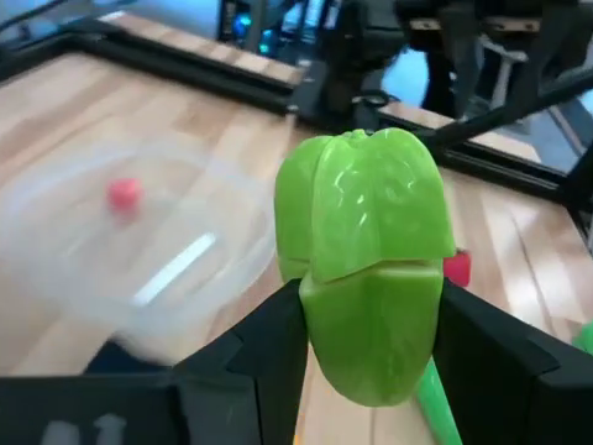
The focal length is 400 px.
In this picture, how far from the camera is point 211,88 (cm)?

~57.6 cm

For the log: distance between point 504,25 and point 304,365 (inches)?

~12.2 in

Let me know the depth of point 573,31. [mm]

~256 mm

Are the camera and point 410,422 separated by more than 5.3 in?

yep

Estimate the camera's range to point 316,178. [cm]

~9.7 cm

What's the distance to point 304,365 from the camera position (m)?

~0.094 m

